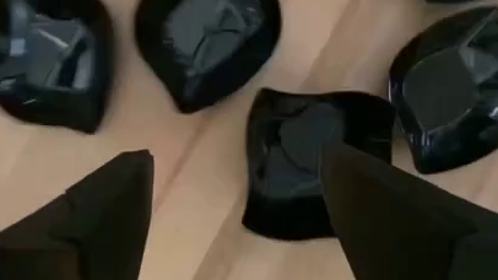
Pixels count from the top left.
Prompt: Which image half, right or left, should the arm drop a lid in so it shares a side with the glossy black square dish at x=460, y=80?
Response: right

Prompt: Would tapping the glossy black square dish at x=460, y=80 from the left move it closer to the middle of the image?
Response: no

